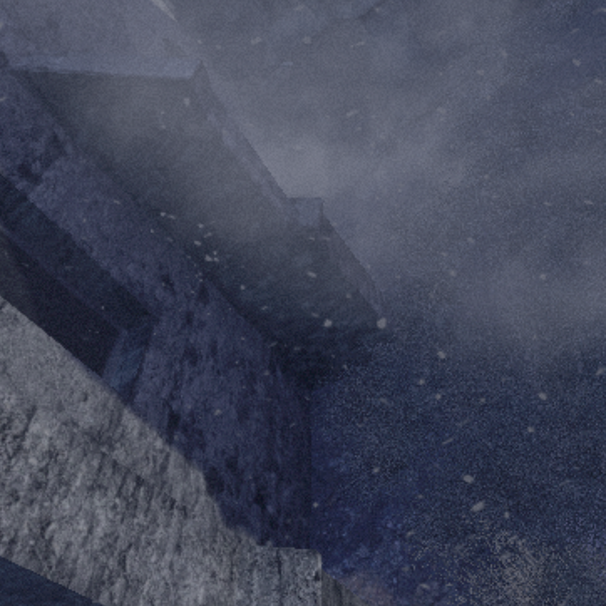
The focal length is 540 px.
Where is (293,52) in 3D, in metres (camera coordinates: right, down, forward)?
(-0.30, -4.96, 11.59)

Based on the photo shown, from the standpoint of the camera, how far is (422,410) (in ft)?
18.2

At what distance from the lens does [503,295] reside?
6.64 meters

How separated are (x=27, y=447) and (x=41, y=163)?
3.37 metres

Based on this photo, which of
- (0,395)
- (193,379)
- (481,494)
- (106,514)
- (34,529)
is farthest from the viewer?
(193,379)

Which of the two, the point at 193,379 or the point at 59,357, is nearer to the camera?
the point at 59,357

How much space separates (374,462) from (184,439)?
79.2 inches

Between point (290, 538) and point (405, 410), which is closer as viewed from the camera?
point (290, 538)

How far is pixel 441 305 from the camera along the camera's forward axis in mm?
6868

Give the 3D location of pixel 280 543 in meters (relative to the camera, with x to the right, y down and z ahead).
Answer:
(-0.24, 2.38, 5.04)

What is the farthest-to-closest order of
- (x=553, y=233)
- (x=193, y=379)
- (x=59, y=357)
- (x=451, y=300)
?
(x=451, y=300) → (x=553, y=233) → (x=193, y=379) → (x=59, y=357)

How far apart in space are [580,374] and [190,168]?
4047 mm

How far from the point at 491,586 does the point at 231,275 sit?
3.96 metres

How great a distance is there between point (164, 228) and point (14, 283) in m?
1.96

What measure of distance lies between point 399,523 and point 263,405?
1887 mm

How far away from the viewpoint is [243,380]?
19.2 feet

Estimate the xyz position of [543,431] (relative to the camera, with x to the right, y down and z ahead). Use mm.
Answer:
(2066, 1162, 4900)

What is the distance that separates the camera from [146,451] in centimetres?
405

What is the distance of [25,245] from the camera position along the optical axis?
4.45m

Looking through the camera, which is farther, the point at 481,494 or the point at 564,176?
the point at 564,176

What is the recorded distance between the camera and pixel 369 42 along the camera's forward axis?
34.7ft

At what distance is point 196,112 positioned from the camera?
16.6 feet

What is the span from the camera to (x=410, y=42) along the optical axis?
10.5m
